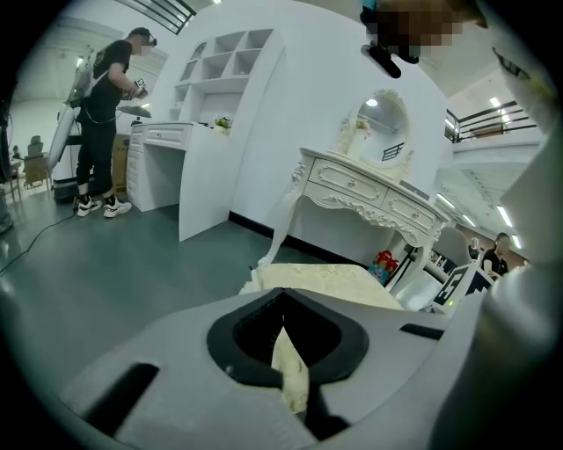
depth of pixel x=272, y=235
Give it in millimeters.
=> 1253
Pixel x=237, y=290 to pixel x=230, y=249, how far? Give it in millimeters.
=> 363
I'd like the distance from the camera to pixel x=230, y=249. Give it in millimeters.
=> 926
Estimate how far from the lens pixel x=253, y=245 is. Give it in millimeters.
=> 1073
In the actual world, pixel x=272, y=235 is how far from pixel x=253, y=245? Give it in millimeters.
=> 238
Does the gap between the lens and pixel x=237, y=290 exceed 1000mm?
=> no
Can you tell how far pixel x=216, y=247 is from the camera? Give it in millimeters.
=> 887
